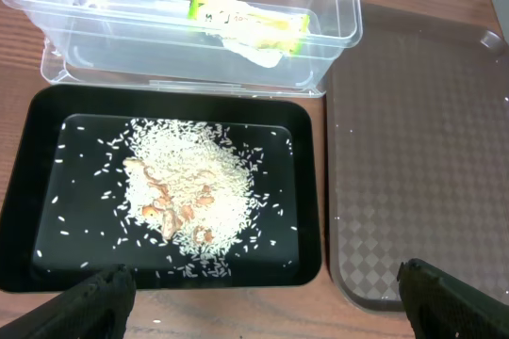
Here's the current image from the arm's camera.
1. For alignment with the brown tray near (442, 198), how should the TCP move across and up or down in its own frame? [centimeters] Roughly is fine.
22 cm to the right, then 12 cm down
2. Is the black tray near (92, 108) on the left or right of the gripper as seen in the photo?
left
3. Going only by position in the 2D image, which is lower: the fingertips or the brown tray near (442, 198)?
the fingertips
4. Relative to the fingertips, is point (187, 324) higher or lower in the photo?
lower
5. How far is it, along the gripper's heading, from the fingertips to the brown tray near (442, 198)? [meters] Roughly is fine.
0.24 m
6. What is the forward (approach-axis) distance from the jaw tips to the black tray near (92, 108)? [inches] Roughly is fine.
10 in
